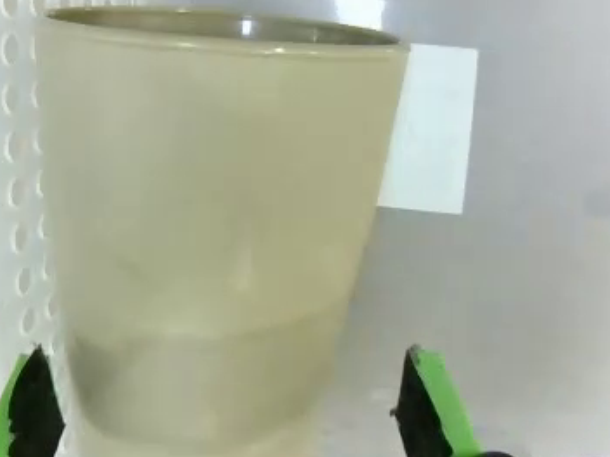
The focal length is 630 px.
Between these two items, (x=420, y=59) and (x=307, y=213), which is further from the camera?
(x=420, y=59)

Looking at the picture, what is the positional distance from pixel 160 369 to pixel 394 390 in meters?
0.11

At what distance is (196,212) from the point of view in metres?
0.11

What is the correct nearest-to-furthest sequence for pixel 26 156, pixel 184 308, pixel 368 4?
1. pixel 184 308
2. pixel 26 156
3. pixel 368 4

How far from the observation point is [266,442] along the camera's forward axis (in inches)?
5.68

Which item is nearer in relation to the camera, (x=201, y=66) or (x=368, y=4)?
(x=201, y=66)

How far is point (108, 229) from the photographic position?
11.5cm

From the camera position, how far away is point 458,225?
195mm

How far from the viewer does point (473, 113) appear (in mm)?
186

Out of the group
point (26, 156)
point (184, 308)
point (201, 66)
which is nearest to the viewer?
point (201, 66)

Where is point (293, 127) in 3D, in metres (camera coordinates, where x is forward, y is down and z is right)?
(0.109, -0.018, -0.002)

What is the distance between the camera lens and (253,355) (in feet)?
0.42

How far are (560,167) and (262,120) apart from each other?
11.8cm

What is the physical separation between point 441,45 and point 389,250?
0.216ft

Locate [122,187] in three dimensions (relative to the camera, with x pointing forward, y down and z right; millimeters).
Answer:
(111, -7, -33)

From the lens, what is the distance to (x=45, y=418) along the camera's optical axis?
0.12m

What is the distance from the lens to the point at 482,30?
18.0 centimetres

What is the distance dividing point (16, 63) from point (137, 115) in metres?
0.06

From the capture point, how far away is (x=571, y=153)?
7.25 inches

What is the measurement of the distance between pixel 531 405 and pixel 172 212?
154mm

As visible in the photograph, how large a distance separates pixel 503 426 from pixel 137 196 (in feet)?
0.52

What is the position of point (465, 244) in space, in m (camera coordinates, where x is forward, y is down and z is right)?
(0.196, 0.006, 0.051)

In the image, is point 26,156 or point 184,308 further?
point 26,156
